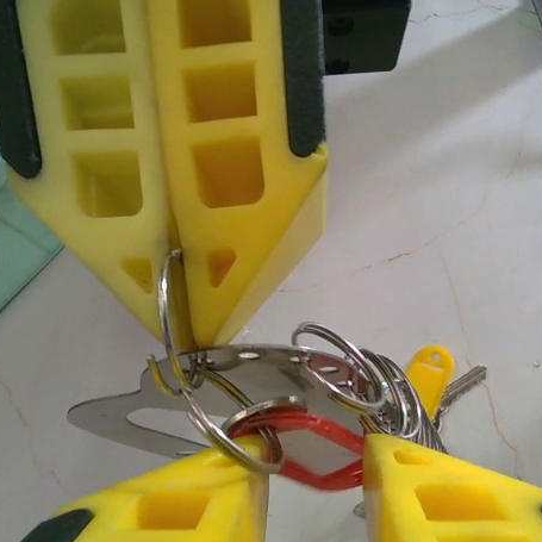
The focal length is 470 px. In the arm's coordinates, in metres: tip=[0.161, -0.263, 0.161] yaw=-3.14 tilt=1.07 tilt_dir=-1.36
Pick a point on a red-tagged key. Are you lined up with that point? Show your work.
Red-tagged key: at (325, 435)
Spot straight below the gripper: (347, 478)
Error right in the image ≈ 0.000 m
Error up in the image ≈ 0.006 m
Image right, in the arm's axes = (cos(yaw), sin(yaw)) = (cos(-3.14), sin(-3.14)) = (-1.000, -0.002)
Image up, in the arm's axes = (-sin(yaw), cos(yaw)) = (0.002, -1.000)
Move = error right * image right + error up * image up = 0.000 * (-1.000, -0.002) + 0.006 * (0.002, -1.000) = (0.000, -0.006) m
New position = tip + move = (0.161, -0.263) + (0.000, -0.006) = (0.161, -0.269) m
Length of the move = sqrt(0.000^2 + (-0.006)^2) = 0.006 m
Lined up (within 0.02 m)? 0.006 < 0.02, so yes
